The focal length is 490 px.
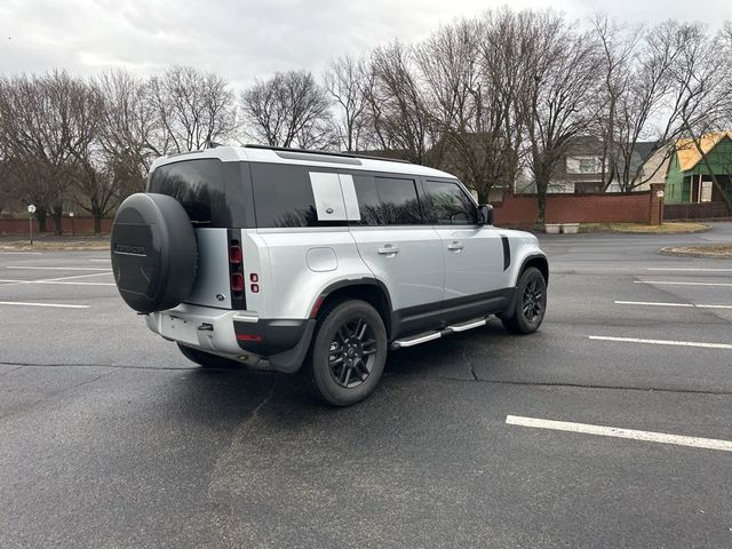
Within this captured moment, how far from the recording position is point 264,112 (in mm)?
50094

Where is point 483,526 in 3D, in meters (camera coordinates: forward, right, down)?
(2.55, 0.61, 1.32)

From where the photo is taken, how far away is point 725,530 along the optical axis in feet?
8.11

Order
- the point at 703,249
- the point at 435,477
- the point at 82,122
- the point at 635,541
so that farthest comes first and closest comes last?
the point at 82,122
the point at 703,249
the point at 435,477
the point at 635,541

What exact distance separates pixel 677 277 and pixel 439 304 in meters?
9.52

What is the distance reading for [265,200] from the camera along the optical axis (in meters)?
3.64

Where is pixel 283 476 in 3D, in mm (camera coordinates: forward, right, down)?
(3066, -520, 1265)

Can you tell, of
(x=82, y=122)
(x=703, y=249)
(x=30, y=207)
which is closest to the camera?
(x=703, y=249)

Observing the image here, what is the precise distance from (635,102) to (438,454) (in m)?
40.0

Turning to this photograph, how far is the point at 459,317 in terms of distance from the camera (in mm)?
5238

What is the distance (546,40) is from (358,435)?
31.1 m

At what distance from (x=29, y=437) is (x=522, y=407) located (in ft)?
12.5

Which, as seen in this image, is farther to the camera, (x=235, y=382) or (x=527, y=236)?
(x=527, y=236)

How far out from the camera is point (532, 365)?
16.8ft

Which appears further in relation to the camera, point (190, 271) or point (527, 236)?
point (527, 236)

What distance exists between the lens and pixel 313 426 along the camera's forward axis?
3.77 m

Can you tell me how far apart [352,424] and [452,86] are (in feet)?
97.3

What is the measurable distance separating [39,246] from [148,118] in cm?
1433

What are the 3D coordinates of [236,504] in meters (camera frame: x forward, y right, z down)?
(2.77, -0.73, 1.30)

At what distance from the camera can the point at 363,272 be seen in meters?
4.06

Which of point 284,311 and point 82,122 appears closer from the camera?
point 284,311

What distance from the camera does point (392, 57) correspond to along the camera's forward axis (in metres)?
31.2

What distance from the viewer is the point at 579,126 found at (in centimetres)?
2923
